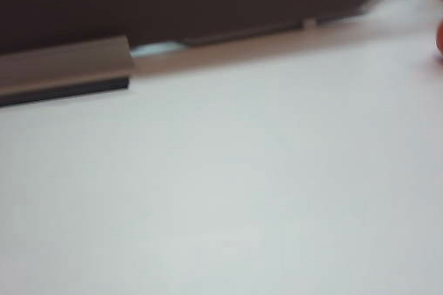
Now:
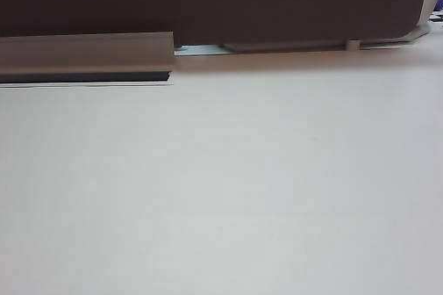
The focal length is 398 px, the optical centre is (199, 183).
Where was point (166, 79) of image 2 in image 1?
[126, 86]
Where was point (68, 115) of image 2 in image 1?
[32, 141]
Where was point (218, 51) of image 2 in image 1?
[174, 47]
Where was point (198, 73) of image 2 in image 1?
[158, 75]
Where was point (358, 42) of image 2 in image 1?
[314, 20]
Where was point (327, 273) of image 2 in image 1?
[305, 286]
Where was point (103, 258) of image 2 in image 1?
out of view
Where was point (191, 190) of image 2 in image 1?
[165, 211]
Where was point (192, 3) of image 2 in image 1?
[141, 2]
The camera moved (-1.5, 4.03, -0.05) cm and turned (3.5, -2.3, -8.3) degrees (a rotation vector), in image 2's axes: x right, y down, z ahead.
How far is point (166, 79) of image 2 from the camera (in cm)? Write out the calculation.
Match in image 1: (126, 86)
Lens distortion: small
With the camera's turn undone = (126, 86) rotated by (-3.5, 2.3, 8.3) degrees = (156, 104)
Shift in y = 104 - 79 = 25 px
Pixels from centre = 104 - 183 = -79 px
Depth = (focal length * move down - pixels from centre * move ahead) / shift = (398 * 4.03 - (-79) * (-0.05)) / 25 = (1603.94 - 3.95) / 25 = 1599.99 / 25 = 64.0 cm
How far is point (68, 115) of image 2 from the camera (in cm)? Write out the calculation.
Match in image 1: (32, 141)
Lens distortion: small
With the camera's turn undone = (32, 141) rotated by (-3.5, 2.3, 8.3) degrees = (57, 144)
Shift in y = 144 - 115 = 29 px
Pixels from centre = 144 - 183 = -39 px
Depth = (focal length * move down - pixels from centre * move ahead) / shift = (398 * 4.03 - (-39) * (-0.05)) / 29 = (1603.94 - 1.95) / 29 = 1601.99 / 29 = 55.2 cm
